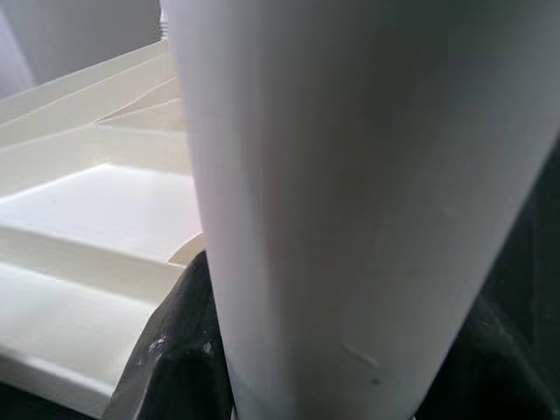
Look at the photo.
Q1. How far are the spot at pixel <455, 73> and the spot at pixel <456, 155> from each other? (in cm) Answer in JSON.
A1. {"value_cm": 1.0}

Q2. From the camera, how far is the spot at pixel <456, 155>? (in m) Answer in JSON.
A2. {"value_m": 0.043}

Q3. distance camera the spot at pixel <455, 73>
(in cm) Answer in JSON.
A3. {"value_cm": 3.8}

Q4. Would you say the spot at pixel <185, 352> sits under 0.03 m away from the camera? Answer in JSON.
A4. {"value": false}

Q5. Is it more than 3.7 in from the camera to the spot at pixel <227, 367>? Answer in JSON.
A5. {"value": false}

